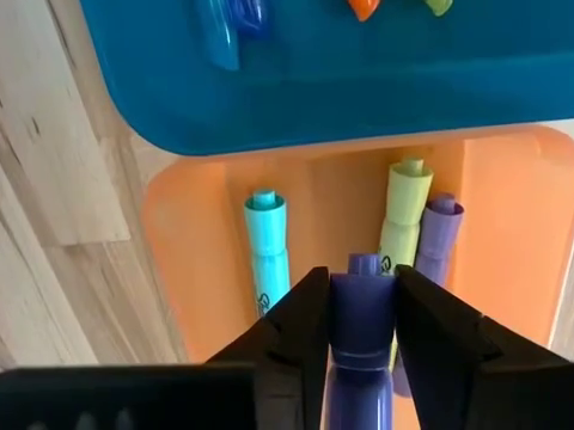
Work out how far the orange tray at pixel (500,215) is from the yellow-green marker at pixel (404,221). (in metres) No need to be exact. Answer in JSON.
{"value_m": 0.05}
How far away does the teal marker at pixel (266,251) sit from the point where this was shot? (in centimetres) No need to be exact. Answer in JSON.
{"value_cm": 18}
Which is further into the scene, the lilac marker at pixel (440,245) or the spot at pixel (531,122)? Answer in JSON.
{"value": "lilac marker at pixel (440,245)"}
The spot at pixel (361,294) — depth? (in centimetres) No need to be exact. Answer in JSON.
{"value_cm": 9}
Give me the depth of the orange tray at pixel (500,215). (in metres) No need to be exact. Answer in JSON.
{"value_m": 0.18}
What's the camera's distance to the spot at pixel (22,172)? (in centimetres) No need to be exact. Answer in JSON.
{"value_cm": 18}
